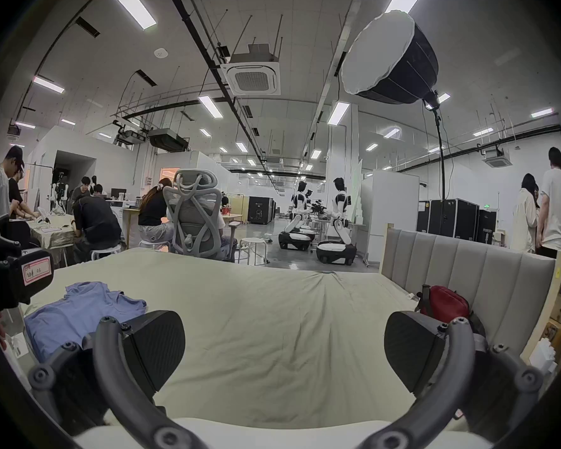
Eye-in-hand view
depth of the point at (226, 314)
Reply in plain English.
It's 0.604 meters away.
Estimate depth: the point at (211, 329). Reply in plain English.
Looks like 0.499 meters.
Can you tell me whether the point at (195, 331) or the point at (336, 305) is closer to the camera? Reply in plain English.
The point at (195, 331) is the nearer one.
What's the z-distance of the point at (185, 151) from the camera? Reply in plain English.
Depth: 6.297 meters.
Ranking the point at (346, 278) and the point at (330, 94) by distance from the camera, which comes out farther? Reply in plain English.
Farther: the point at (330, 94)
